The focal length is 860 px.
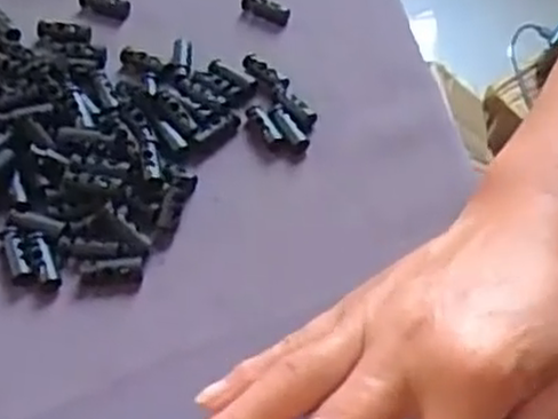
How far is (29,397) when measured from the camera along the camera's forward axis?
331 millimetres

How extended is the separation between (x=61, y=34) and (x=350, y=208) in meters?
0.167

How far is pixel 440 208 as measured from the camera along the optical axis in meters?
0.386

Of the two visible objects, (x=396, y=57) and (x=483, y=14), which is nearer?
(x=396, y=57)

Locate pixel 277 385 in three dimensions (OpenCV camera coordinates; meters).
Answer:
(-0.001, 0.055, 0.272)

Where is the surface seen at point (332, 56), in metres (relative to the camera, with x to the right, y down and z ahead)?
(0.027, -0.076, 0.432)

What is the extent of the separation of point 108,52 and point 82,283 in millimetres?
128

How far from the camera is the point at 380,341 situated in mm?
278

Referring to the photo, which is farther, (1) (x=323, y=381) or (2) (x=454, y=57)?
(2) (x=454, y=57)

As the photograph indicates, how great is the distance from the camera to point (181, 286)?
0.362m

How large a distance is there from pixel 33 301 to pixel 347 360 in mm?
142

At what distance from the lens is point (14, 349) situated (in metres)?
0.341

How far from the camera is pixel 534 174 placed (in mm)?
318

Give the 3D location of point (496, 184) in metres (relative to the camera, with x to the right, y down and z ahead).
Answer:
(0.082, -0.009, 0.320)

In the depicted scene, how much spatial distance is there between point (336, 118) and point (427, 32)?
4.052ft

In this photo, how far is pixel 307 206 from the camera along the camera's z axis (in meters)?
0.386

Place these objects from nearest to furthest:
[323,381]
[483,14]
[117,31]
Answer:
[323,381]
[117,31]
[483,14]

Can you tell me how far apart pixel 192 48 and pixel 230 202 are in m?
0.090

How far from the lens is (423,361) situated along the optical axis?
26.9 centimetres

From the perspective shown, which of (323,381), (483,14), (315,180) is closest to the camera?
(323,381)

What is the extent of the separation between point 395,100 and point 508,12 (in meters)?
1.250

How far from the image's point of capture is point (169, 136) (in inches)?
15.51

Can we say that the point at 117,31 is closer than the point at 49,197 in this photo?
No
